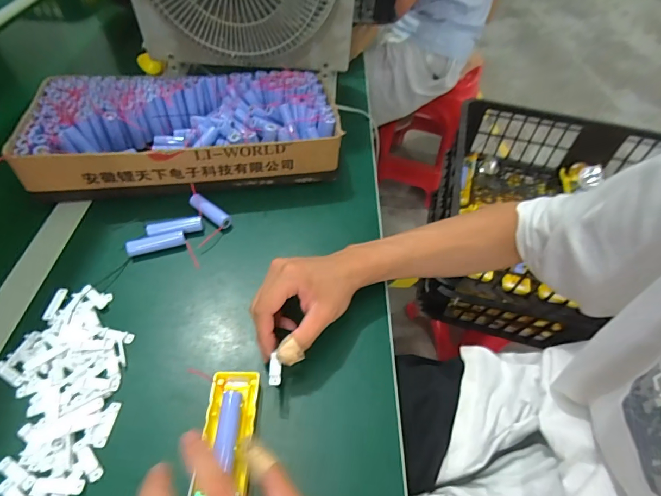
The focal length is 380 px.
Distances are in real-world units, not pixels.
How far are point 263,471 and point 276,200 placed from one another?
0.36 meters

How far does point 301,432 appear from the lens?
351 millimetres

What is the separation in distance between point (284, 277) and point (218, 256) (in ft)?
0.51

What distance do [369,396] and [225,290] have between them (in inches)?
7.90

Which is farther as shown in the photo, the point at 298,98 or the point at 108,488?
the point at 298,98

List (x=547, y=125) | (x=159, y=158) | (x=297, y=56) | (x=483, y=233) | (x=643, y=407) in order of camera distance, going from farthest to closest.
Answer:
(x=547, y=125)
(x=297, y=56)
(x=159, y=158)
(x=483, y=233)
(x=643, y=407)

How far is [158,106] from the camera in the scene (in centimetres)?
56.5

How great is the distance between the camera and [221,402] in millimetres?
345

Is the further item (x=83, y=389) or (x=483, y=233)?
(x=483, y=233)

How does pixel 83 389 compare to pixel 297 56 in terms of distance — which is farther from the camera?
pixel 297 56

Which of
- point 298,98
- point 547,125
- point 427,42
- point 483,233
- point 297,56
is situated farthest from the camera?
point 427,42

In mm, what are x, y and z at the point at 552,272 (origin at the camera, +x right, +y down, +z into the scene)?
(241, 27, 420)

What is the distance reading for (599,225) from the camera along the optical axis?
35.4cm

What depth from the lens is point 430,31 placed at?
3.961ft

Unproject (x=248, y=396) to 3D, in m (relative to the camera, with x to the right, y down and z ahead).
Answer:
(-0.078, 0.141, 0.362)

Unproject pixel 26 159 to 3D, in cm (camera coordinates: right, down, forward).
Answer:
(-35.9, -10.4, 45.1)

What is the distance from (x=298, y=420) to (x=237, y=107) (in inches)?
18.19

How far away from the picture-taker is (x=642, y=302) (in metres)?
0.31

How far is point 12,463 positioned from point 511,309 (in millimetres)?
671

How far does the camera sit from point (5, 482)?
1.017 ft

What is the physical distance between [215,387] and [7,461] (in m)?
0.17

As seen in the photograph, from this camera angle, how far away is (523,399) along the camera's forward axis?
1.406 ft

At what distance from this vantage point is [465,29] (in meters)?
1.24
